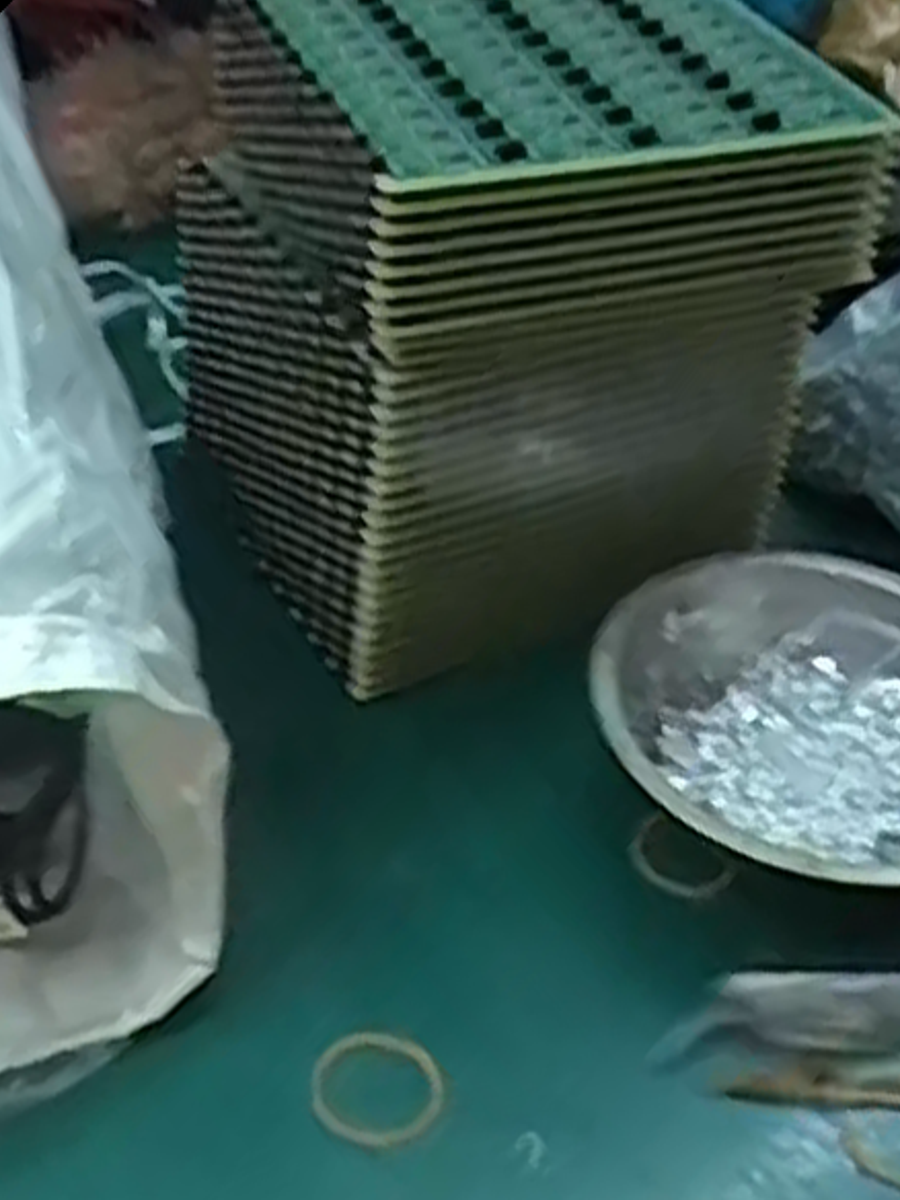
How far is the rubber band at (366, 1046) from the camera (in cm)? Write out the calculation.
Edges: (309, 1090), (447, 1090)
True size ≈ 3.3 cm
Size in pixels = 447 - 309 = 138 px
Focal length ≈ 1600 px
Distance from the camera = focal length * true size / size in pixels = 1600 * 3.3 / 138 = 38.3 cm
